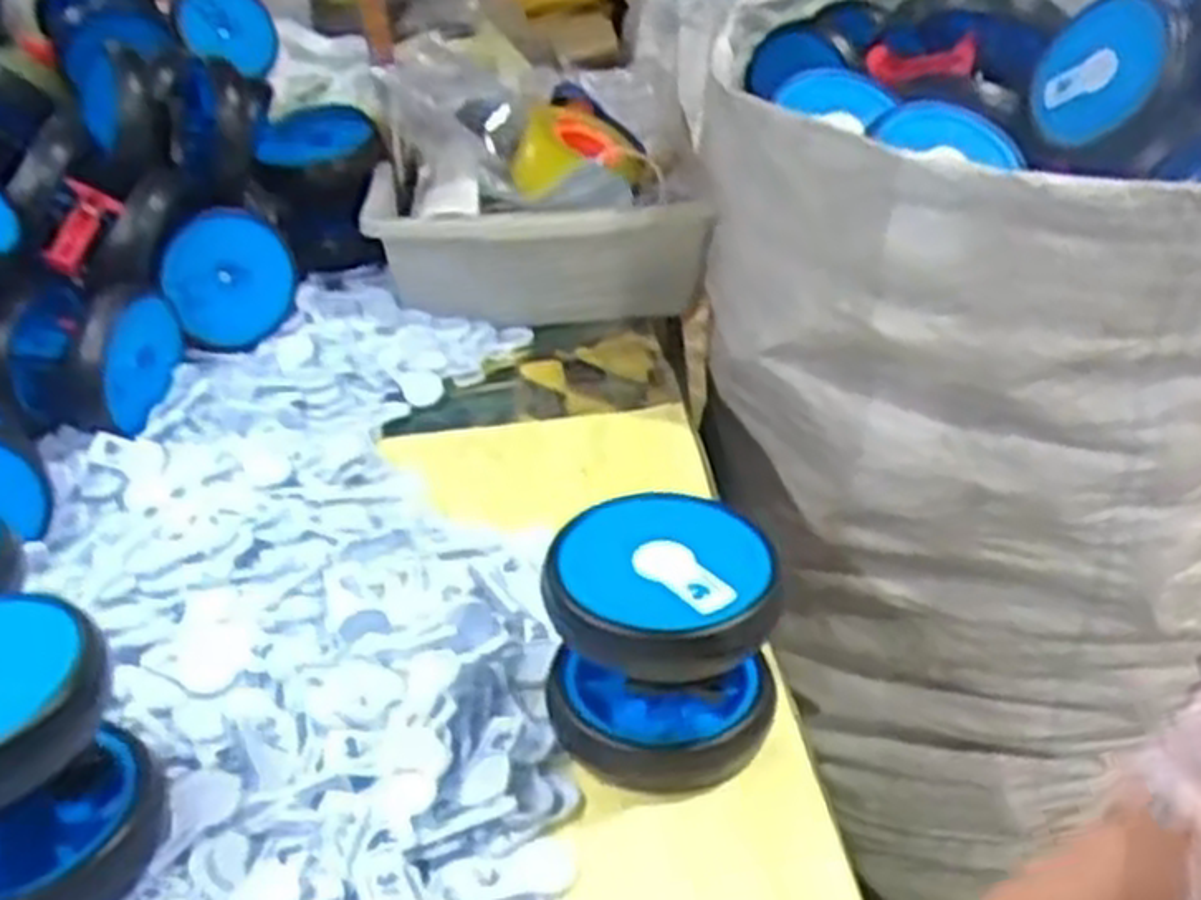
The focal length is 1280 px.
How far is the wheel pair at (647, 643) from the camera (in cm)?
73.9
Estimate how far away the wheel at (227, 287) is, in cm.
118.8
